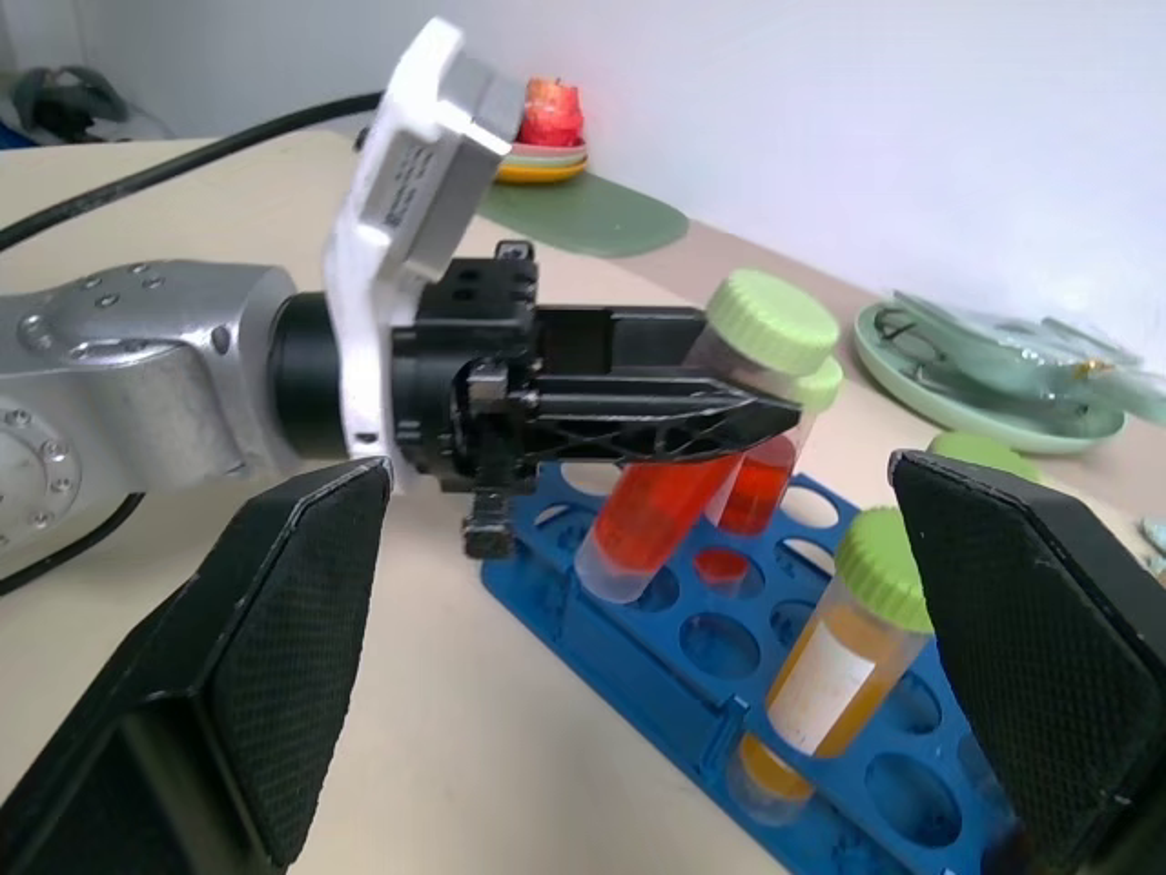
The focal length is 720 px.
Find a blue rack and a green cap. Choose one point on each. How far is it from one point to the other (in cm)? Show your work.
Blue rack: at (685, 660), depth ≈ 23.2 cm
Green cap: at (758, 314), depth ≈ 18.7 cm
Difference across the image ≈ 10.4 cm
Depth difference = 23.2 − 18.7 = 4.5 cm
Total distance = √(difference across the image² + depth difference²) = √(10.4² + 4.5²) = 11.3 cm
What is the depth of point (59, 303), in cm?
17.8
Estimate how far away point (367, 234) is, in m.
0.157
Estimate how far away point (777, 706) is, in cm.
21.6
